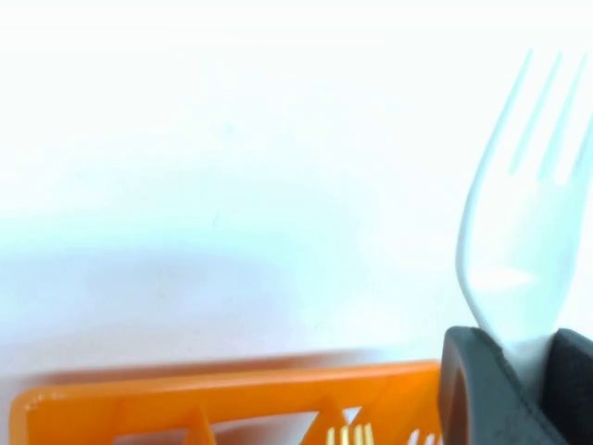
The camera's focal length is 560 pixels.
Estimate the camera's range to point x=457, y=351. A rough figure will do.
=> 10 cm
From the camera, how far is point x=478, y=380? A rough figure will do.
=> 9 cm
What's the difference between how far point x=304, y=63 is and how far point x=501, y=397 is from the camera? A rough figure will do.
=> 20 cm
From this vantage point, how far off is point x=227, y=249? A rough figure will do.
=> 28 cm
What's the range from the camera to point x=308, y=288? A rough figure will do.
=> 31 cm
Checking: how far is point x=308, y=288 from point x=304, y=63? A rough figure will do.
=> 12 cm
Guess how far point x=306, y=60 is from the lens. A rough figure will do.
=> 28 cm
